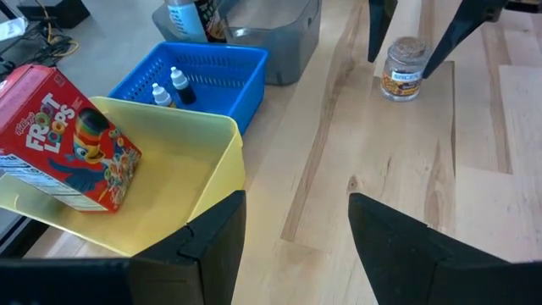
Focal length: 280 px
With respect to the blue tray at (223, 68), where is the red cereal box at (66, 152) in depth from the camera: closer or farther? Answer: closer
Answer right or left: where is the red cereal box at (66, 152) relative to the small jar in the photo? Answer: left
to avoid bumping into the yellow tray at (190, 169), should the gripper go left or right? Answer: right
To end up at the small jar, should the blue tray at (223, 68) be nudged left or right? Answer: right
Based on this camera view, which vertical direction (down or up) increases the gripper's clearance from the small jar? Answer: down
